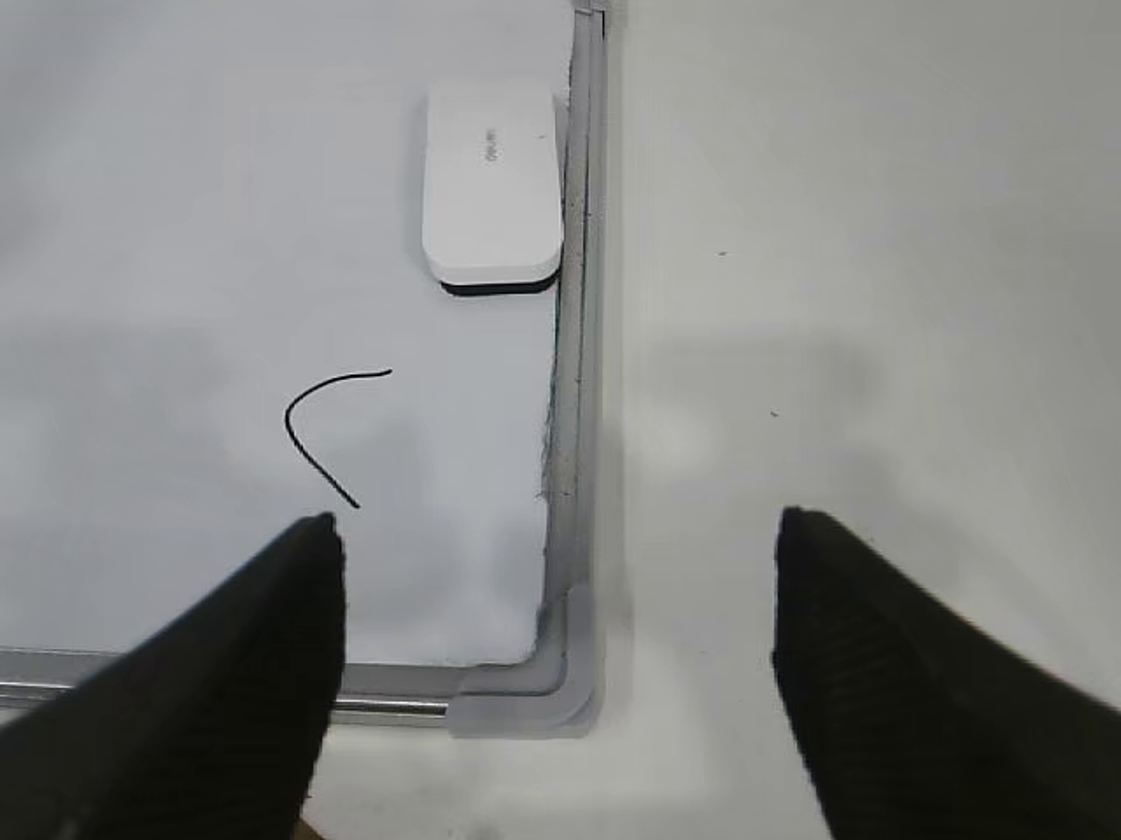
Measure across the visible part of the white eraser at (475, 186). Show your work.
True size: about 6.1 cm
Edge pixels: (424, 186), (559, 186)
Apparent size = 559 - 424 = 135 px
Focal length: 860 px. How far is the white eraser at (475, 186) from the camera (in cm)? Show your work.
Depth = focal length * true size / apparent size = 860 * 6.1 / 135 = 38.9 cm
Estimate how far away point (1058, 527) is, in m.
0.334
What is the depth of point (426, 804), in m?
0.280
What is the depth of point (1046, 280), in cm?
40.6
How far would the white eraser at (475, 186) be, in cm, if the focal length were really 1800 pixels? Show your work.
Depth = focal length * true size / apparent size = 1800 * 6.1 / 135 = 81.3 cm
